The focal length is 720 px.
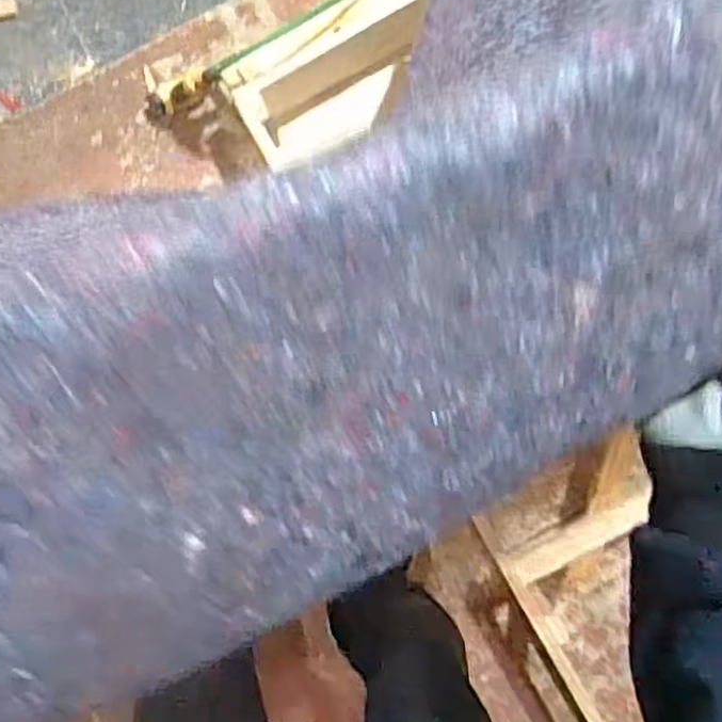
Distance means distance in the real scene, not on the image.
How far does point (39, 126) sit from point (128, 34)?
9.27 inches

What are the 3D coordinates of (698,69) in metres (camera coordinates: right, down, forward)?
(0.129, -0.113, 0.281)

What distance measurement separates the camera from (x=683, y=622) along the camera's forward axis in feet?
1.24

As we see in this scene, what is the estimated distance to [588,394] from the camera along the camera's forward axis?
1.003 ft

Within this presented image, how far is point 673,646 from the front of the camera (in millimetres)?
382

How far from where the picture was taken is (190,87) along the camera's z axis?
1068 mm

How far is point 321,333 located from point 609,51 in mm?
149

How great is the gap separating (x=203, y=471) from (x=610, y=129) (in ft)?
0.64

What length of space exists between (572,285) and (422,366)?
67mm

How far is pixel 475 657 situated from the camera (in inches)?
50.91

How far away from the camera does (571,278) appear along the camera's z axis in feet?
0.93

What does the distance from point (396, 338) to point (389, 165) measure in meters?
0.06

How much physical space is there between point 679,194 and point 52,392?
0.25 meters

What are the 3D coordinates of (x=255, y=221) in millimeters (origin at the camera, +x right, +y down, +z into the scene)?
(-36, -48, 243)

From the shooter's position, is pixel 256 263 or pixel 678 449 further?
pixel 678 449

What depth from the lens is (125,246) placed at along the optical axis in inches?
9.35

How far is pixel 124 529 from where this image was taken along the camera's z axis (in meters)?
0.26

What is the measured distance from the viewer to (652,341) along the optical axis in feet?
1.02

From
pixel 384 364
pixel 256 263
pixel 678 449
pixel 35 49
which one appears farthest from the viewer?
pixel 35 49

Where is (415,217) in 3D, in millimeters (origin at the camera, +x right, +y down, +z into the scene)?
(19, -52, 256)

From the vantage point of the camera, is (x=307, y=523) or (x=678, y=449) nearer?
(x=307, y=523)

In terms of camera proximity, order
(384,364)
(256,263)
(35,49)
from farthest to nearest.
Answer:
(35,49) > (384,364) > (256,263)

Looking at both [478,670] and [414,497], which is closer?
[414,497]
